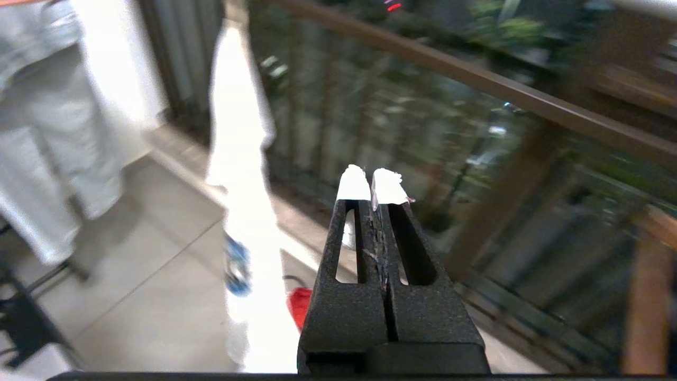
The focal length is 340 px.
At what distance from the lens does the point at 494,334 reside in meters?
1.086

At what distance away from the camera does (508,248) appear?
0.928m

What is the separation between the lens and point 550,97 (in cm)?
63.4

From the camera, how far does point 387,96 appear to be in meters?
0.882

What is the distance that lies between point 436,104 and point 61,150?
1094 millimetres

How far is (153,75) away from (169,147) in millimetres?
333

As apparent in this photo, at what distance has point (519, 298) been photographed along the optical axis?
39.73 inches

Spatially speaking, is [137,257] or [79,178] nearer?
[79,178]

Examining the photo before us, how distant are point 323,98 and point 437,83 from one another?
367mm

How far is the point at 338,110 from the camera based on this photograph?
1.026m

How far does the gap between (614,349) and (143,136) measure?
6.687ft

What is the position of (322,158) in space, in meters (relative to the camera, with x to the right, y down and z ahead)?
(-0.057, -0.111, 1.209)

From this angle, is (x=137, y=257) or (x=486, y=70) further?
(x=137, y=257)

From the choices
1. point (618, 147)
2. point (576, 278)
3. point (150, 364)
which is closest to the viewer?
point (618, 147)

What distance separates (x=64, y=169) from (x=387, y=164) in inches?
39.64

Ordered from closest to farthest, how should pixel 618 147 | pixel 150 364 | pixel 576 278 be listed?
pixel 618 147 → pixel 576 278 → pixel 150 364

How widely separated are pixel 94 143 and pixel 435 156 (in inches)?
40.74

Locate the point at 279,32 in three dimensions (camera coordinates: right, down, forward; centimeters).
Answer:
(-16.6, -44.3, 96.3)

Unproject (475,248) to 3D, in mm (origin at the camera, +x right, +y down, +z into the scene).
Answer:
(406, 176, 1011)

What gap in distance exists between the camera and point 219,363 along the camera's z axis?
4.309ft

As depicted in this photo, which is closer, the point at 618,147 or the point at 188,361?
the point at 618,147

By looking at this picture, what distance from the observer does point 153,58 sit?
1.484 m

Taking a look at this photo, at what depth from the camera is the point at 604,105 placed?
2.029ft
